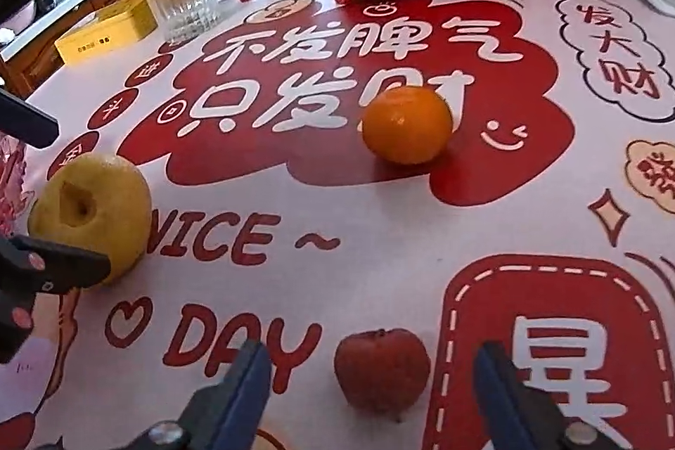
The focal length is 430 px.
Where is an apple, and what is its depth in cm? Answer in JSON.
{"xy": [94, 204], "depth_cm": 17.6}
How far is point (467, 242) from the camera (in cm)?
18.5
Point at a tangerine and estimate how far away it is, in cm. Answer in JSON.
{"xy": [406, 125], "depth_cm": 19.9}
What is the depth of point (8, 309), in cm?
9.2
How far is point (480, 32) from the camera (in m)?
0.312
